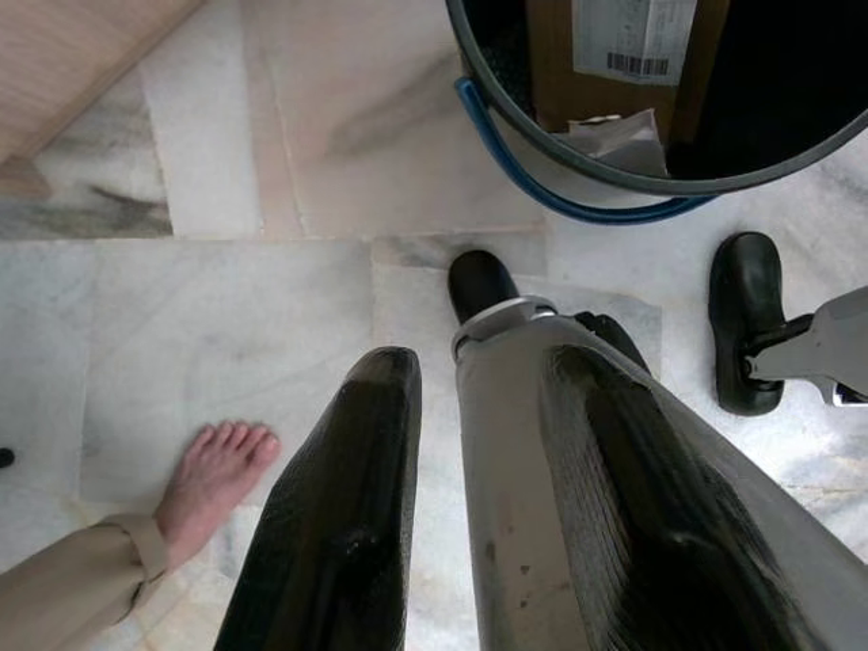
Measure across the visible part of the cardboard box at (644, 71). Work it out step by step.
Actual span ≈ 15.3 cm
Endpoints: (532, 71), (711, 71)
Apparent span = 711 − 532 = 179 px
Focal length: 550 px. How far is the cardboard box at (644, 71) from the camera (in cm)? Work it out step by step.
Distance = focal length × actual span / apparent span = 550 × 15.3 / 179 = 47.0 cm
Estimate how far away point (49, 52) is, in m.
0.48
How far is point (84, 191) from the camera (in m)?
0.66
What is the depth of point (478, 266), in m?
0.59
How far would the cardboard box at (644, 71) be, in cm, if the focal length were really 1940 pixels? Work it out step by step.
Distance = focal length × actual span / apparent span = 1940 × 15.3 / 179 = 165.8 cm
